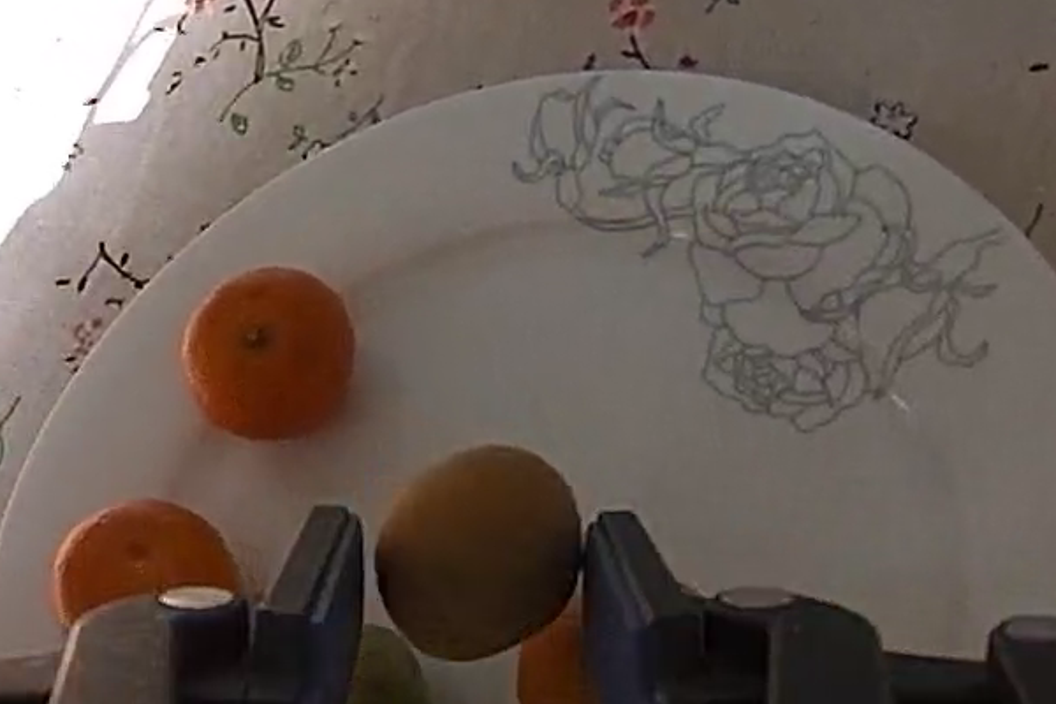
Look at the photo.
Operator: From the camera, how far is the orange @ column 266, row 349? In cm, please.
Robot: 22.9
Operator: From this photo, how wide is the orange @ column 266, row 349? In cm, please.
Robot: 3.2
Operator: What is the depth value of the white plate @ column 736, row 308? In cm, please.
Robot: 22.7
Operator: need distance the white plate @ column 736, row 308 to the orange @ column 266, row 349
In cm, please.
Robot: 8.3
